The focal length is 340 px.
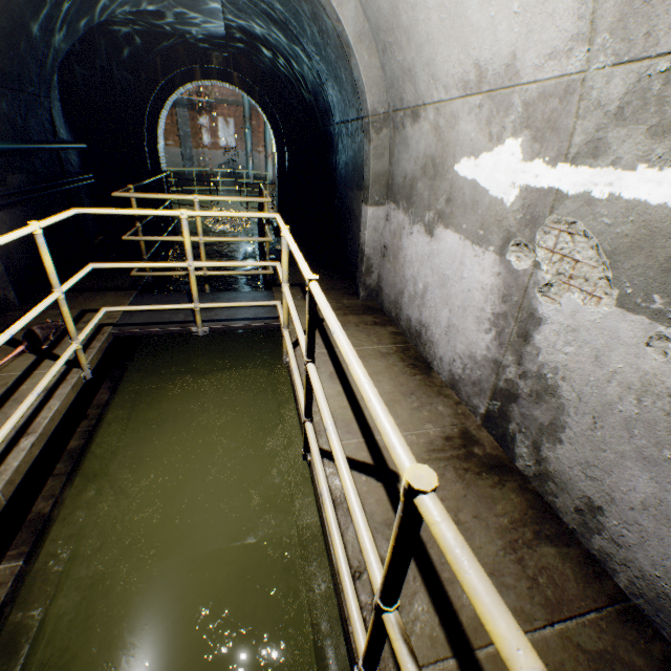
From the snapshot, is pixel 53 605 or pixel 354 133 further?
pixel 354 133

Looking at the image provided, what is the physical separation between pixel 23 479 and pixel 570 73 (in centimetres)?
398

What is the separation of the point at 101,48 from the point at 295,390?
9.09 meters

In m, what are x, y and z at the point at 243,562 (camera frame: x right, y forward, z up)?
(-0.71, 2.59, -1.75)

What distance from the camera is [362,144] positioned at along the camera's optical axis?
4695mm

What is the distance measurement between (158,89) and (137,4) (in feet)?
11.3

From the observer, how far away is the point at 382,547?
5.88 feet

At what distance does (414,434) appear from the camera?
100.0 inches

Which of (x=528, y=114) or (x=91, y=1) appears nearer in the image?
(x=528, y=114)

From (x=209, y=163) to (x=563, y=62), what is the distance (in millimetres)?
24660

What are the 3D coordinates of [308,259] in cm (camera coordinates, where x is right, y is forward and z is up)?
(-51, 637, 144)

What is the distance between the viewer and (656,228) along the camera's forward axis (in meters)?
1.42

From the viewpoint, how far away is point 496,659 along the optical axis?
142 centimetres

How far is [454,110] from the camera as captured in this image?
8.49 ft

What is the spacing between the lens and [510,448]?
239 centimetres

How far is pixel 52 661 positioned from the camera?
2.04 metres

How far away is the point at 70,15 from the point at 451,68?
5574 mm

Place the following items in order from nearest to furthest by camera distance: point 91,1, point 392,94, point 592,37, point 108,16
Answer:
point 592,37 < point 392,94 < point 91,1 < point 108,16

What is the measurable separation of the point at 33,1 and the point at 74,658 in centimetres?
649

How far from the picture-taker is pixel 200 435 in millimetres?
3682

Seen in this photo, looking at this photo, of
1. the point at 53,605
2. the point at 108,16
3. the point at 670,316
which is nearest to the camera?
the point at 670,316

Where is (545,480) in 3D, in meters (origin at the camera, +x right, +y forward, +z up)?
(1.32, 2.11, -0.91)
